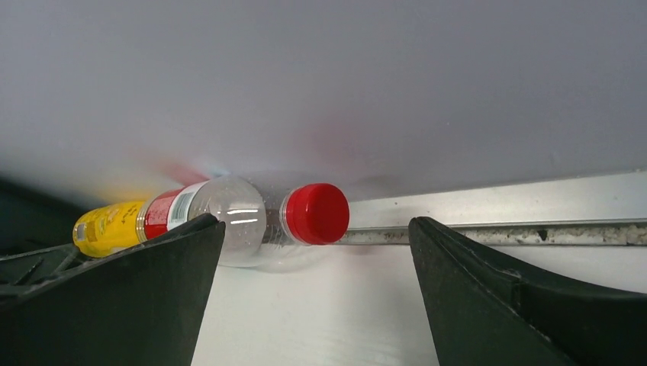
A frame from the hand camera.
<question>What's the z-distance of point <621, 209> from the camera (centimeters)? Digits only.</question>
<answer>11.3</answer>
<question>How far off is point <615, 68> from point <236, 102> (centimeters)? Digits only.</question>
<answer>12.9</answer>
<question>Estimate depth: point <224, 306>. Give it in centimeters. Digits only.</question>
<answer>24.9</answer>
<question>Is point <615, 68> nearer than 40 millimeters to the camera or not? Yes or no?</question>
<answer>No</answer>
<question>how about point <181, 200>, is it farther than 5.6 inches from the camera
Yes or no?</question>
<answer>Yes</answer>
